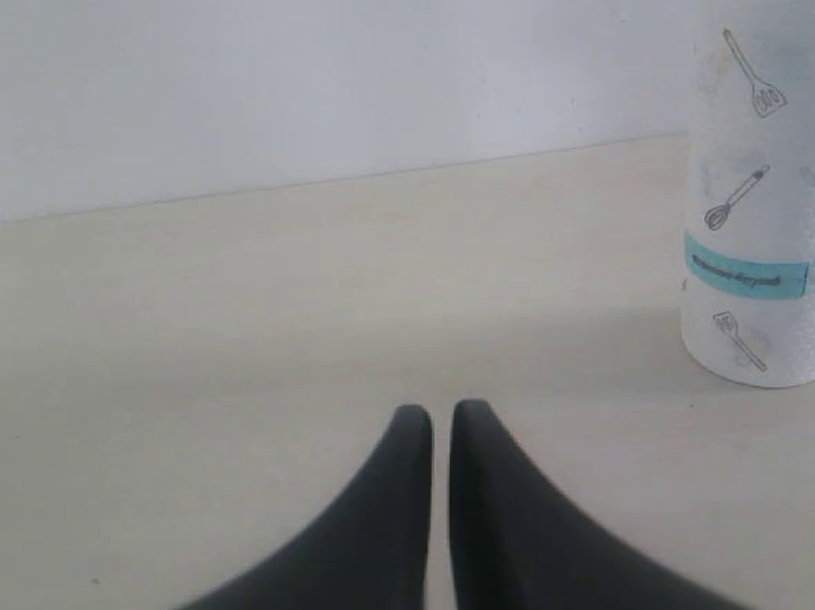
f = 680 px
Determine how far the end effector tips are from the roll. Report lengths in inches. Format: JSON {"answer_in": 10.1}
